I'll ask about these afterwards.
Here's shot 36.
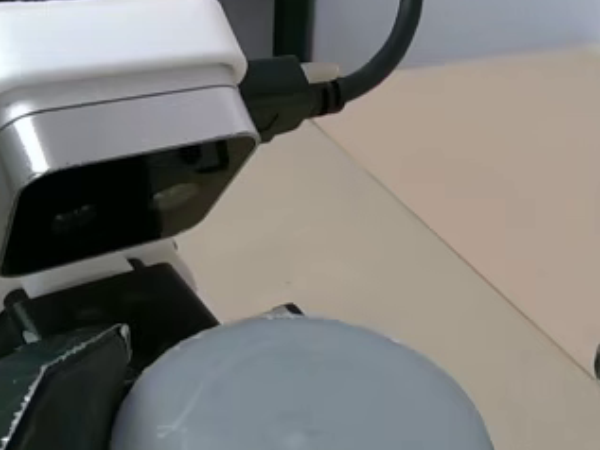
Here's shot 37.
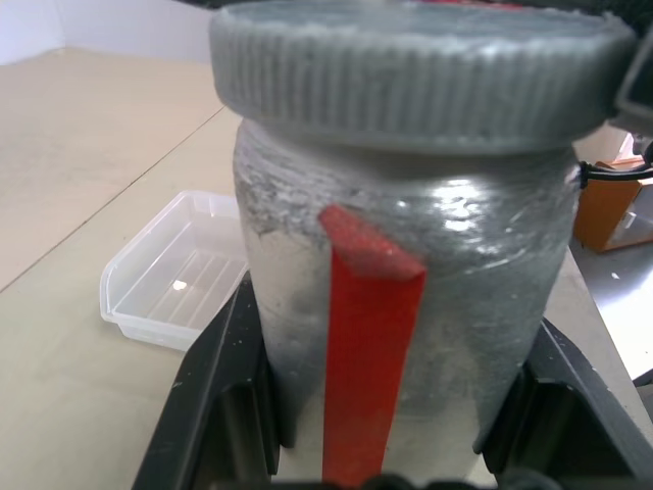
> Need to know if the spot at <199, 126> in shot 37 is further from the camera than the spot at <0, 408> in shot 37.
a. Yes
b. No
a
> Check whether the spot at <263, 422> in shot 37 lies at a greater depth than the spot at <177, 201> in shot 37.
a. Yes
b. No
b
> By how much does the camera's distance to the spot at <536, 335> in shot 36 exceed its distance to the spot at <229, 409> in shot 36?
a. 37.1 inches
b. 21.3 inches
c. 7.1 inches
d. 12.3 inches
d
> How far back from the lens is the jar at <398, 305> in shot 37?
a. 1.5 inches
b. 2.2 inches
b
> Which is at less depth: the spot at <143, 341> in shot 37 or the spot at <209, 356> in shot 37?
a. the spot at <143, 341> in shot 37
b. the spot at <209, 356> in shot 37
b
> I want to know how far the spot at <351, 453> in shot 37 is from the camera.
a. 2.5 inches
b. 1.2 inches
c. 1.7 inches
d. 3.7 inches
a
